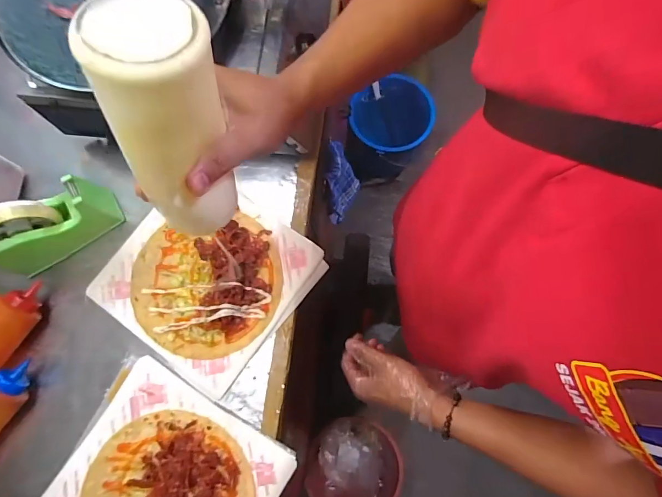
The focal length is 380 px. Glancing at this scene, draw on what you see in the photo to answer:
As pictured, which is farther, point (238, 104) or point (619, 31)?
point (238, 104)

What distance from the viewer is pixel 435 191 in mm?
380

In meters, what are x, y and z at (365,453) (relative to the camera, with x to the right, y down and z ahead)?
(0.113, 0.673, 1.218)

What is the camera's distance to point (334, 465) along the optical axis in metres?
1.214

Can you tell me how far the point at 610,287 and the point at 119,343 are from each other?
0.558 meters

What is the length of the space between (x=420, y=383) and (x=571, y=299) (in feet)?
0.937

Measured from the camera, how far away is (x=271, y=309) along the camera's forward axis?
52.8 cm

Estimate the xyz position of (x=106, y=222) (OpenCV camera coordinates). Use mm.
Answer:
(-326, -38, 549)

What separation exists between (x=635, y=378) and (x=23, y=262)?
0.684m

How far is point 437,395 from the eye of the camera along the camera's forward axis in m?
0.462

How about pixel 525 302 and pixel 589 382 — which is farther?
pixel 525 302

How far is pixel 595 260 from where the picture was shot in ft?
0.672

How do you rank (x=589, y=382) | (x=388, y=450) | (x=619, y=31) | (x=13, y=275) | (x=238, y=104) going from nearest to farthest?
(x=619, y=31)
(x=589, y=382)
(x=238, y=104)
(x=13, y=275)
(x=388, y=450)

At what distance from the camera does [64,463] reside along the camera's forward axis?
47.9cm

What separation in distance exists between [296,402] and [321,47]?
1.154 m

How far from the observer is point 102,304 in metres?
0.539

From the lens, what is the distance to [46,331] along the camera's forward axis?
536mm

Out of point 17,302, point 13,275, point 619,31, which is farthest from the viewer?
point 13,275

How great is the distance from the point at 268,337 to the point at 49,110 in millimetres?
429

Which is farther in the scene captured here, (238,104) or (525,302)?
(238,104)

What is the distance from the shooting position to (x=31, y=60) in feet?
1.505

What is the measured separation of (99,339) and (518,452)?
55.4cm

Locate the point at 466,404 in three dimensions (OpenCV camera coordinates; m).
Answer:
(0.166, 0.192, 0.458)
